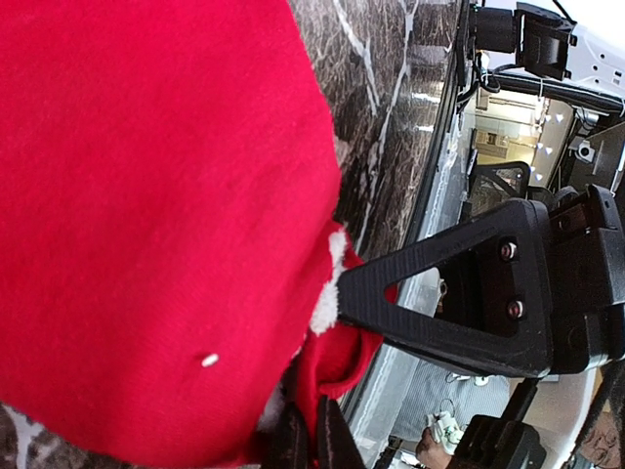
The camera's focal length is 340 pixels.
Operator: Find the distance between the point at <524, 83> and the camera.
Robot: From the look of it, the point at <524, 83> is 56.6 cm from the camera.
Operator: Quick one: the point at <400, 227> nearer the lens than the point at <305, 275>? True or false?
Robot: False
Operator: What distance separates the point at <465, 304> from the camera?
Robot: Relative to the camera, the point at <465, 304> sits at a depth of 12.2 cm.
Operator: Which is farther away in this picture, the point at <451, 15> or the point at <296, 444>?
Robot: Given the point at <451, 15> and the point at <296, 444>, the farther one from the lens is the point at <451, 15>.
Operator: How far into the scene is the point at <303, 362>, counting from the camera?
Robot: From where the picture was taken, the point at <303, 362> is about 8.6 cm away.
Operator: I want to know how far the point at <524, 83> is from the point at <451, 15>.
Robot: distance from the point at <524, 83> to the point at <451, 15> is roughly 45.4 cm
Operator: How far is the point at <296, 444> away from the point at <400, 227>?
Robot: The distance separating the point at <296, 444> and the point at <400, 227> is roughly 16.3 cm.
